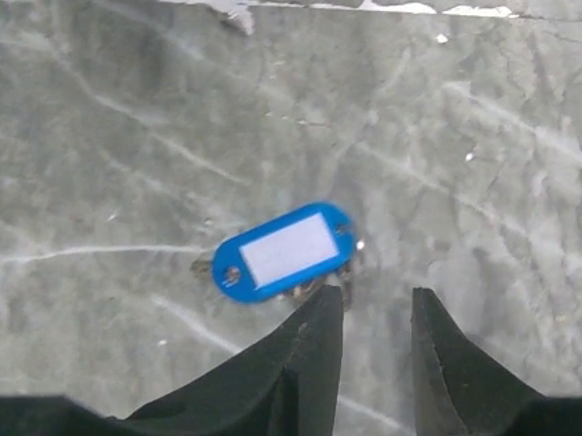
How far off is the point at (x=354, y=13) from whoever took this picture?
~183 millimetres
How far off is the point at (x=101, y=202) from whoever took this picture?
~212 millimetres
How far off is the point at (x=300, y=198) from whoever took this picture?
~193 millimetres
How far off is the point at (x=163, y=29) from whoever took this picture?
~200 millimetres
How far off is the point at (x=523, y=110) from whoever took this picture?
~172 millimetres
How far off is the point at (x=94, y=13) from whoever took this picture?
~205 millimetres
